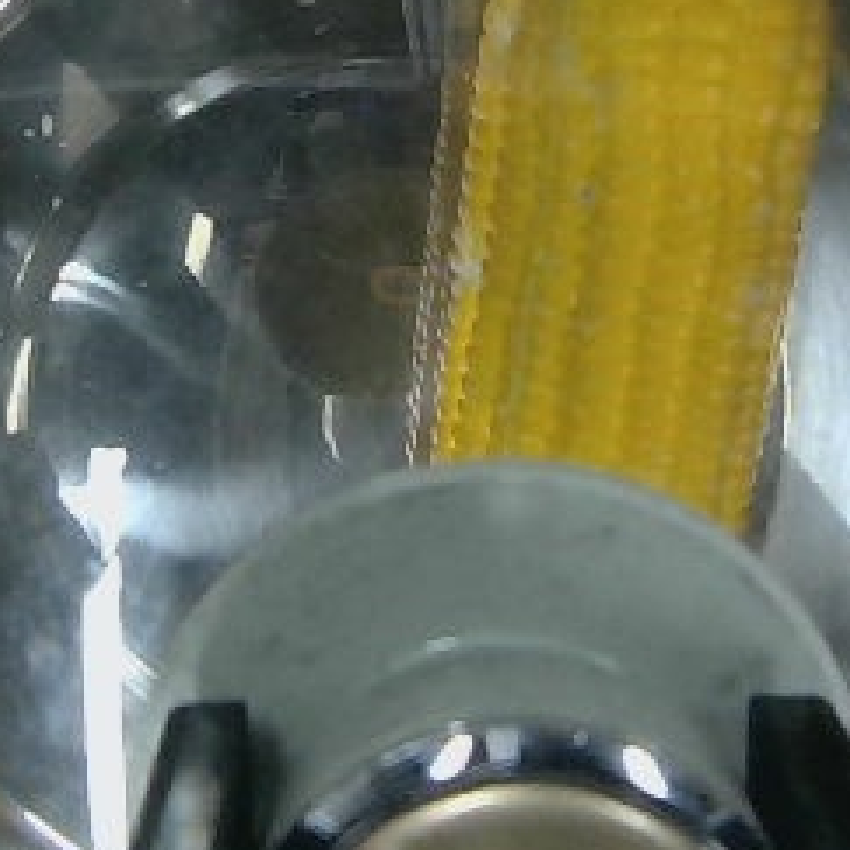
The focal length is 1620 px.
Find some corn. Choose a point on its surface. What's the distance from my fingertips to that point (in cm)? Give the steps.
Where the fingertips would meet: at (501, 800), depth: about 16.0 cm
Corn: at (645, 89), depth: about 22.0 cm
Ahead = object depth - fingertip depth = 22.0 - 16.0 = 6.0 cm
Right of the fingertips: about 2.4 cm
Down from the fingertips: about -7.4 cm
Distance = sqrt(ahead^2 + right^2 + down^2) = sqrt(6.0^2 + 2.4^2 + (-7.4)^2) = 9.8 cm
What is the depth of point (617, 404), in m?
0.228
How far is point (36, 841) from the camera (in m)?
0.261
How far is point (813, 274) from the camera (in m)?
0.255
